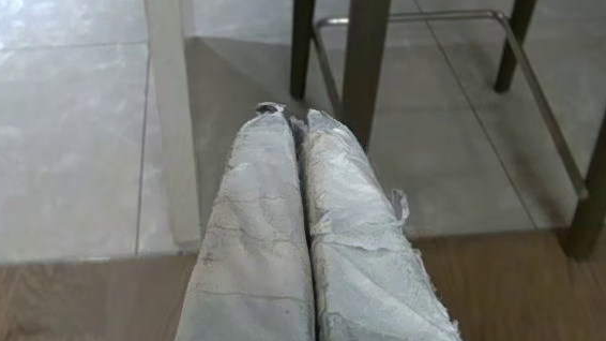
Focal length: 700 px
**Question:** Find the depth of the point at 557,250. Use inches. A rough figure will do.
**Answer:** 42

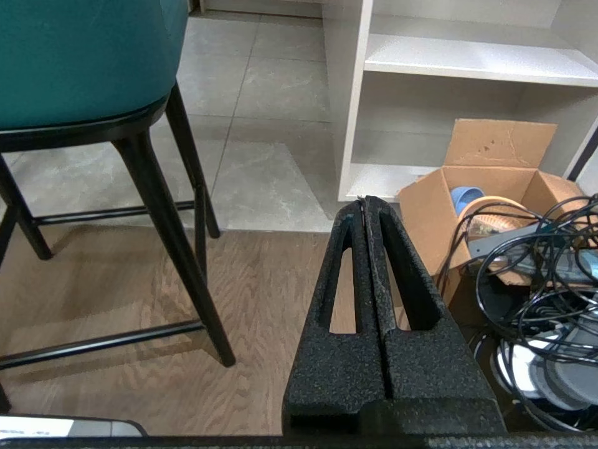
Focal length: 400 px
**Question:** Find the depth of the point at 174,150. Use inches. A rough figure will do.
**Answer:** 53

